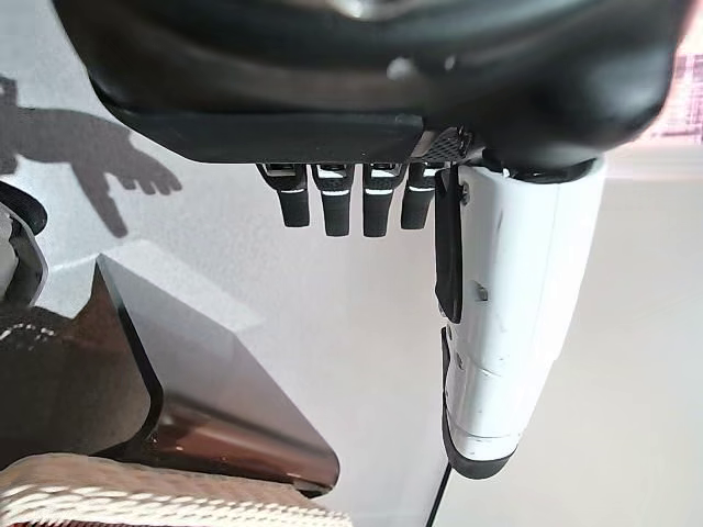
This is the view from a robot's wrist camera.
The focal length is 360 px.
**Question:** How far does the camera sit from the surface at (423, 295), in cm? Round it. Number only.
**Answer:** 116

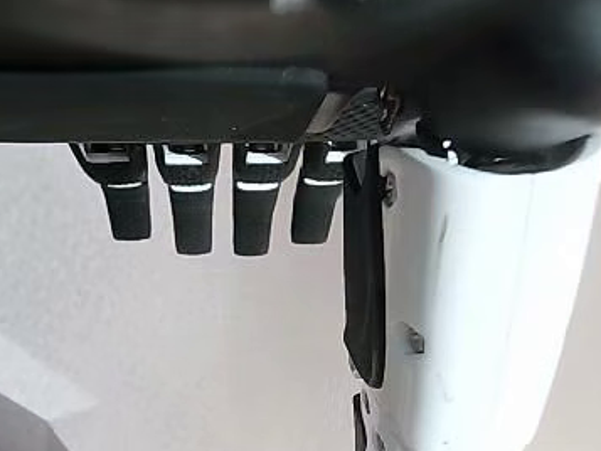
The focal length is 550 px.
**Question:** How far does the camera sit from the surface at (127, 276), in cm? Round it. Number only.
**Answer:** 69

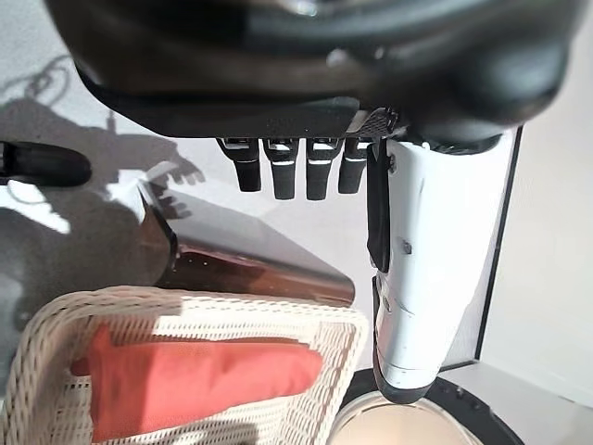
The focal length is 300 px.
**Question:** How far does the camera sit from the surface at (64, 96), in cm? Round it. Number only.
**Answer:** 50

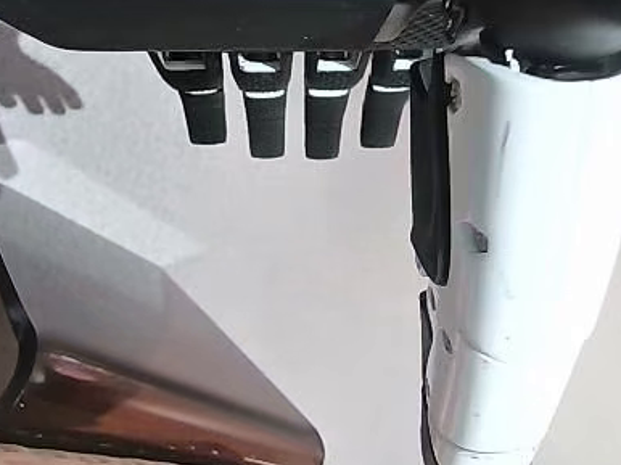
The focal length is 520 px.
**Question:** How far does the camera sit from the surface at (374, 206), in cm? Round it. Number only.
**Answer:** 96

